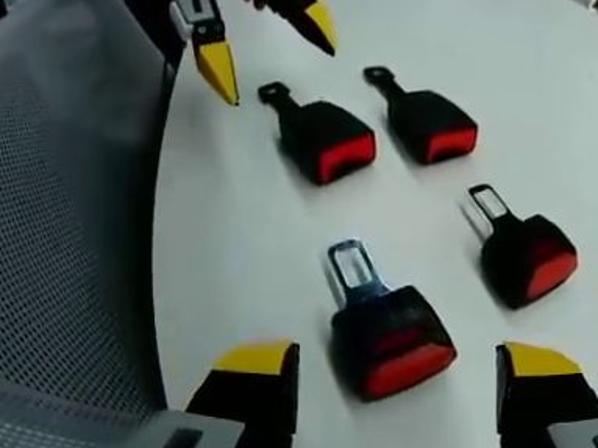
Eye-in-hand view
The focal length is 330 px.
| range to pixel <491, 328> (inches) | 6 |
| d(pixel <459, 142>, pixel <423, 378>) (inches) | 7 |
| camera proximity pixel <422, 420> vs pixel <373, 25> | pixel <422, 420> |
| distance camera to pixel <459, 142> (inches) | 9 |
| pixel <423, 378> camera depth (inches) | 6 |
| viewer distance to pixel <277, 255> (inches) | 8 |
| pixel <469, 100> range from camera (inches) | 11 |
